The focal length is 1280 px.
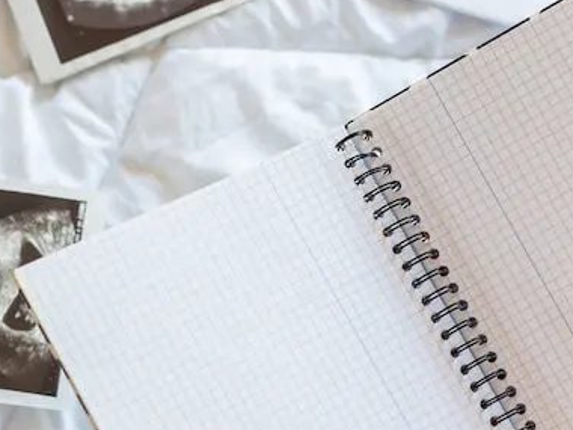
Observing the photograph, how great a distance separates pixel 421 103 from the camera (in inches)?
30.4

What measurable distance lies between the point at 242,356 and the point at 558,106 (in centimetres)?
24

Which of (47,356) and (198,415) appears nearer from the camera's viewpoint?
(198,415)

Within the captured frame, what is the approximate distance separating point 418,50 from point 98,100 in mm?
259

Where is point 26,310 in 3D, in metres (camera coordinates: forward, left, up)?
(1.01, 0.19, -0.07)

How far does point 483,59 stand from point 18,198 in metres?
0.42

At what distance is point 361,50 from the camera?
1.08 metres

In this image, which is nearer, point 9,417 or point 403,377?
point 403,377

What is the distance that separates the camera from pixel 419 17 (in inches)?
42.1

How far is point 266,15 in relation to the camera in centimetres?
108

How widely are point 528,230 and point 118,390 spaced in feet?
0.84

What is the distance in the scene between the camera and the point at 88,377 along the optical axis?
76 centimetres

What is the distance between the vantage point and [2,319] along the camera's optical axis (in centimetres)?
101

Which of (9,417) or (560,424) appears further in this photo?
(9,417)

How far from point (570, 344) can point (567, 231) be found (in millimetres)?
67

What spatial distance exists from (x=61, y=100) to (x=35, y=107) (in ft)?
0.07

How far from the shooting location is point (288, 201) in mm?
786

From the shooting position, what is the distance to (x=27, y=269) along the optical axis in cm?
76

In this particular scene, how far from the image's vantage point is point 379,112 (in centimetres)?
78

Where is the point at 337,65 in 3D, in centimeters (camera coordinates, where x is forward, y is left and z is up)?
(105, -4, 12)

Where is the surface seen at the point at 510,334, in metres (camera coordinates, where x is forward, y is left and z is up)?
(0.74, -0.13, -0.07)
